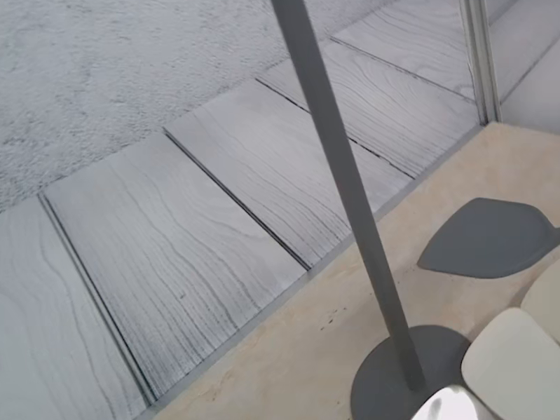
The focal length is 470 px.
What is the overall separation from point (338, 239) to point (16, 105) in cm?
39.4

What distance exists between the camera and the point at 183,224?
1.961 ft

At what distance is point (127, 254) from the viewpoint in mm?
575

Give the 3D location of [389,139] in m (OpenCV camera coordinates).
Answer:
(0.172, -0.102, 0.719)

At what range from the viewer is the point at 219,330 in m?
0.638

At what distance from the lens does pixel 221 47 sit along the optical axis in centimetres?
58.1

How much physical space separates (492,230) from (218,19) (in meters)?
0.401

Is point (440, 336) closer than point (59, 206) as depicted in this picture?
Yes

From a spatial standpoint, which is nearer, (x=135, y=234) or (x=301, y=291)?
(x=135, y=234)

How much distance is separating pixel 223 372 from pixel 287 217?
0.194 meters

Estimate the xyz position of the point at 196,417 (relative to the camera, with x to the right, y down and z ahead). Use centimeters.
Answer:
(-7.8, 20.3, 55.3)

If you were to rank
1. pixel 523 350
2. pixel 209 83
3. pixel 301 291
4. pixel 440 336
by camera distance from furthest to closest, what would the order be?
pixel 301 291 → pixel 209 83 → pixel 440 336 → pixel 523 350

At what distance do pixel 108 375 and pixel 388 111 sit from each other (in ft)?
1.546

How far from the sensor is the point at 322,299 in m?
0.606

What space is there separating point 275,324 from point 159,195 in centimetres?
19.3

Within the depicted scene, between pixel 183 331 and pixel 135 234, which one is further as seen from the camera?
pixel 183 331

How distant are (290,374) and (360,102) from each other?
36.0 centimetres

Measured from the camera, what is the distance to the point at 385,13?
2.214 ft

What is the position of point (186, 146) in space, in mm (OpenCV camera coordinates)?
(-96, -67, 583)

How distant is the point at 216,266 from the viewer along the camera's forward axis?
0.625 meters

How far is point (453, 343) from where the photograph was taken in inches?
18.46

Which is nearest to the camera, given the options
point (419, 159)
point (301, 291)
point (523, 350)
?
point (523, 350)

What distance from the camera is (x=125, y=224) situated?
56.9 centimetres
